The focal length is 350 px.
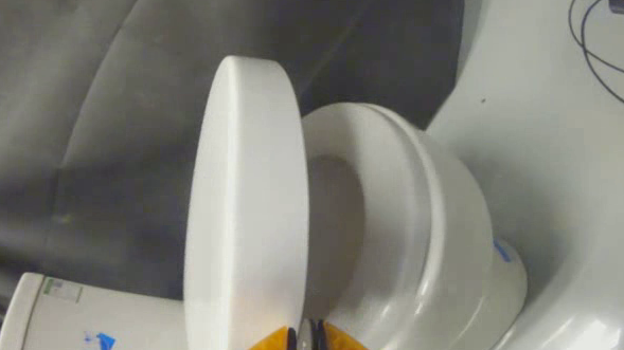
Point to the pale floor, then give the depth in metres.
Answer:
[570,155], 0.351 metres

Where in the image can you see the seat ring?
(397,166)

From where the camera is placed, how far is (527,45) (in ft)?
1.496

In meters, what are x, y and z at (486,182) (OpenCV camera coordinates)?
(0.252, 0.008, 0.458)

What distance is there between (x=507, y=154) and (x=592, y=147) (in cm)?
13.4

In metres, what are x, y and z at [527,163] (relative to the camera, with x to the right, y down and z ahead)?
(0.291, -0.024, 0.409)

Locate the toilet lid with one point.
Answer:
(245, 199)

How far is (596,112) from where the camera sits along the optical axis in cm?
32.8

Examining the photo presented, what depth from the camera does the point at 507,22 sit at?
1.648 ft

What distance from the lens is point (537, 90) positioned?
1.385ft

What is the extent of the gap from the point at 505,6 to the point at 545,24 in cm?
12.0

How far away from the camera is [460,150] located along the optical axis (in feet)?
1.724

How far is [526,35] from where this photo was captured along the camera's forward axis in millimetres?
463

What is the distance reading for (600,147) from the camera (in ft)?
1.032

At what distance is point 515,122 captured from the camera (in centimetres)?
44.5
